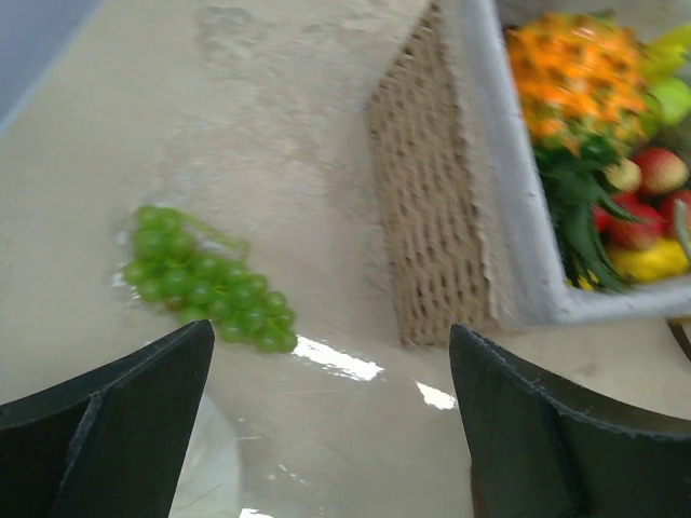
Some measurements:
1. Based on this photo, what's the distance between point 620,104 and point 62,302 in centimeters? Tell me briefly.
39 cm
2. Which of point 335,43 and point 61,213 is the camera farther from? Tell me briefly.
Point 335,43 lies farther out.
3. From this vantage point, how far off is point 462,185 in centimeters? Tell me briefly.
28 cm from the camera.
